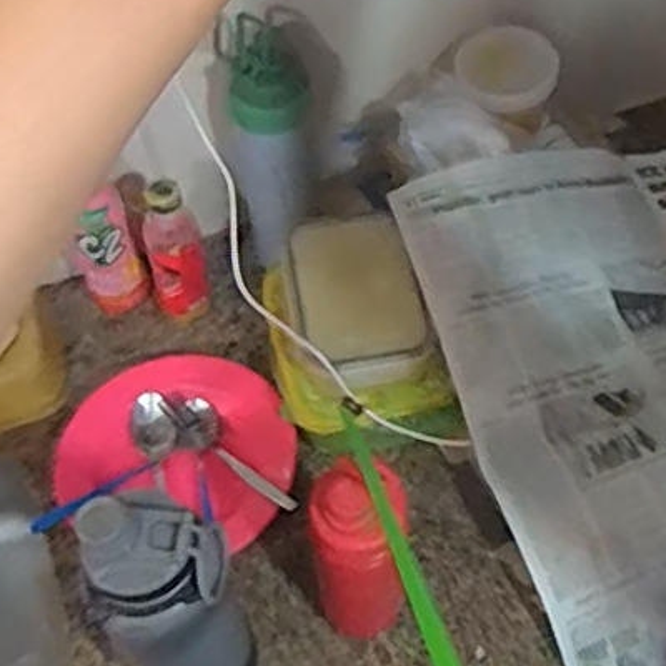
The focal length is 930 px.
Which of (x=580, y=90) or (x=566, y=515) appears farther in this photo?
(x=580, y=90)

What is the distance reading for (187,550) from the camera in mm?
569

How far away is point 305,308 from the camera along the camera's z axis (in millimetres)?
851

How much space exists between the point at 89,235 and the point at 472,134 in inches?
14.64

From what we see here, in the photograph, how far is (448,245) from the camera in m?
0.84

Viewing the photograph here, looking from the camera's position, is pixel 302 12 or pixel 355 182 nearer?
pixel 302 12

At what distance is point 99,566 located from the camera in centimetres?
55.4

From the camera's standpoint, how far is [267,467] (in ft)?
2.81

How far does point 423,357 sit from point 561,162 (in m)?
0.25

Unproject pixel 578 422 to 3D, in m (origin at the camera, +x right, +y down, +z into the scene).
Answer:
(0.221, 0.080, 0.826)

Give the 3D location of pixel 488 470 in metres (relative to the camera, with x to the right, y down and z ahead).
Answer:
(0.136, 0.120, 0.805)

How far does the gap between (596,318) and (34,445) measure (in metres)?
0.55

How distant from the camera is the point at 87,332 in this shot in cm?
97.7

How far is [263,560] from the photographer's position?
84.6 cm

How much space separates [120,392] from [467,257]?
13.83 inches

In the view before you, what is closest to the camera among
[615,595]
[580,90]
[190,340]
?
[615,595]

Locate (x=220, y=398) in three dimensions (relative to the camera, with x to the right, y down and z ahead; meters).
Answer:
(-0.107, 0.063, 0.897)

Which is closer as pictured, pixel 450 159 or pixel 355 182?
pixel 450 159

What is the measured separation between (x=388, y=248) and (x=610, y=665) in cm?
40.8

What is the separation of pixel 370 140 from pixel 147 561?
59.3cm

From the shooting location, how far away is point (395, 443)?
89.2 cm

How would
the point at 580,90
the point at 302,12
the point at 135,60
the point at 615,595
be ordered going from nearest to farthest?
the point at 135,60, the point at 615,595, the point at 302,12, the point at 580,90

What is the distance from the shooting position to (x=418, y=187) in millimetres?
853
